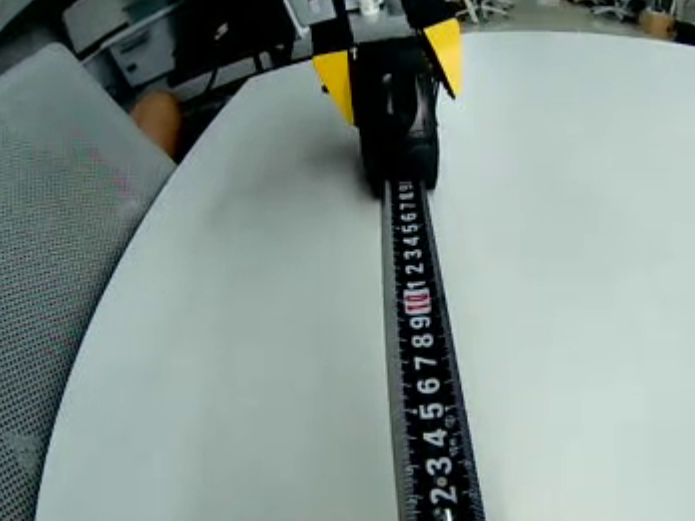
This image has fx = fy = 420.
the point at (444, 24) or the dark numbered tape blade seen at (420, 370) in front: dark numbered tape blade seen at (420, 370)
the point at (616, 74) or the point at (458, 400) in front: point at (458, 400)
the point at (210, 182) or the point at (620, 20) in front: point at (210, 182)
the point at (484, 322) or the point at (604, 394) in front: point at (604, 394)
d(the dark numbered tape blade seen at (420, 370), the point at (620, 20)) (cm): 533.9
